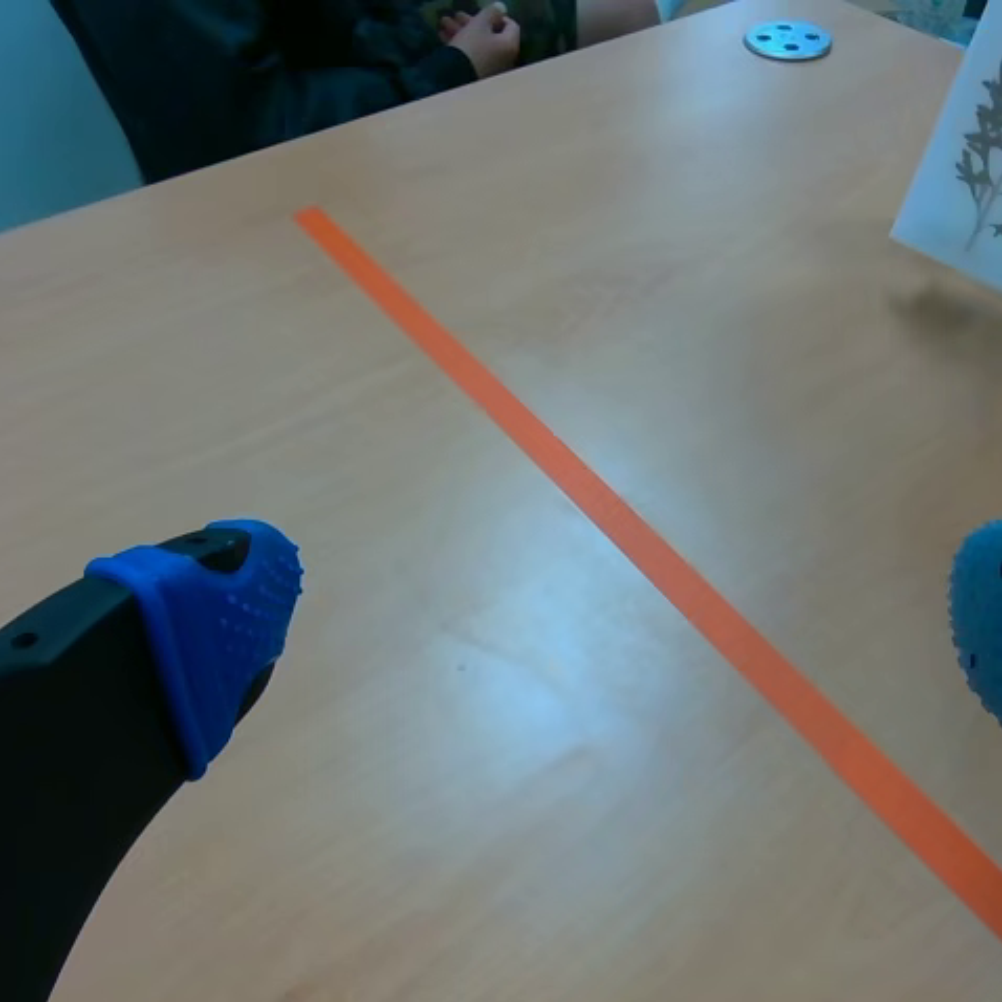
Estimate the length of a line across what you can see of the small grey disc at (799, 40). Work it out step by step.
True size ≈ 7.4 cm
Edges: (745, 40), (831, 40)
Size in the image = 831 - 745 = 86 px
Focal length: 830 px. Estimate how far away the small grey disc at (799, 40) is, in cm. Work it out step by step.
Depth = focal length · true size / size in the image = 830 · 7.4 / 86 = 71.4 cm
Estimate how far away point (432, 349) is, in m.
0.450
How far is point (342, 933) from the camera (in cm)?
27.4
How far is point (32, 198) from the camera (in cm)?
81.1
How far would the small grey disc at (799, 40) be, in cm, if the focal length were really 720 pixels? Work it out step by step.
Depth = focal length · true size / size in the image = 720 · 7.4 / 86 = 62.0 cm
